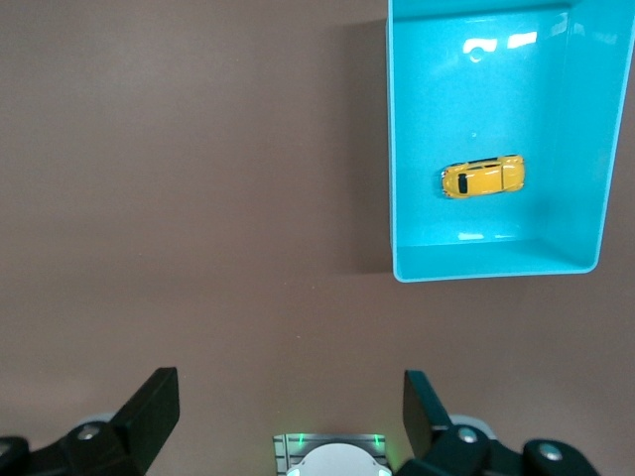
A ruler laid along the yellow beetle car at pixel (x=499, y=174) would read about 0.10 m.
